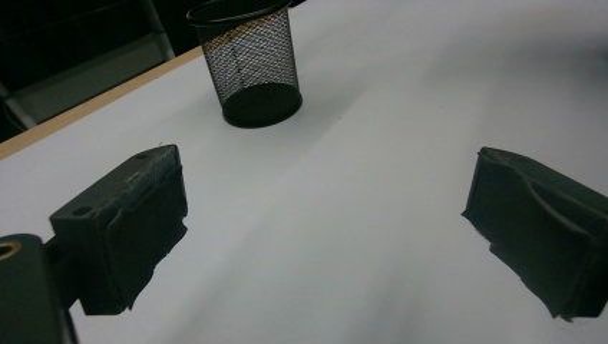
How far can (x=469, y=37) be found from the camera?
0.411m

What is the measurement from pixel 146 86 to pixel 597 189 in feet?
1.538

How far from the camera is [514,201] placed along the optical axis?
2.96 inches

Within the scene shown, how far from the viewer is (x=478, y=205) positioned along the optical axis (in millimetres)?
87

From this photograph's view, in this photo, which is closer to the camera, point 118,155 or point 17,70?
point 118,155

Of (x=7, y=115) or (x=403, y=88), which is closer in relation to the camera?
(x=403, y=88)

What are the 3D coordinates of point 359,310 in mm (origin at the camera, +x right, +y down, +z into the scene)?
(27, 68, 152)

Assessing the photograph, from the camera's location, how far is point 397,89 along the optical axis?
32.1cm

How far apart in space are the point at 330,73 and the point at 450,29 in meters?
0.212

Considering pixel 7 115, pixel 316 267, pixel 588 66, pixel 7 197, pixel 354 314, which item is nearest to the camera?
pixel 354 314

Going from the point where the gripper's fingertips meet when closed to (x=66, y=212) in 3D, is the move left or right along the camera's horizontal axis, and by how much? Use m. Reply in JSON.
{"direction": "left", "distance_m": 0.058}

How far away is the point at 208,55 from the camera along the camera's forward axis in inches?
10.44

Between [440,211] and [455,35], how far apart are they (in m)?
0.337

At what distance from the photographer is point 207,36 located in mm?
252

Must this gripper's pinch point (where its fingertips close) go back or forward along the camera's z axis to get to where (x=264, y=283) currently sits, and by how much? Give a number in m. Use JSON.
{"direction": "forward", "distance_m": 0.059}

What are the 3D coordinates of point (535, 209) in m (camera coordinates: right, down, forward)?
(0.052, 0.008, 0.069)

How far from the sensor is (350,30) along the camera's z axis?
1.606 ft

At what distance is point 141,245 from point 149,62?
1.990 metres

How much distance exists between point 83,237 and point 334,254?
0.137 meters

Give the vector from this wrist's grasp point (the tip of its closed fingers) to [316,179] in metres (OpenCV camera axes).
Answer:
(-0.001, 0.004, 0.119)

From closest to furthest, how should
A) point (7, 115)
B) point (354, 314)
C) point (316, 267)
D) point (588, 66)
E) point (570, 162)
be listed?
point (354, 314) → point (316, 267) → point (570, 162) → point (588, 66) → point (7, 115)

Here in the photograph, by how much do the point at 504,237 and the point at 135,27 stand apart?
201.1 cm

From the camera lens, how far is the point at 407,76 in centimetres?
34.1

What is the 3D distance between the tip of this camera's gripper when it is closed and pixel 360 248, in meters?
0.083

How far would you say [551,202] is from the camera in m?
0.066

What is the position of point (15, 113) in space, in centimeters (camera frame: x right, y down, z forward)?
(-120.6, -24.3, 129.0)

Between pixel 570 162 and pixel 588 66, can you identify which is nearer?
pixel 570 162
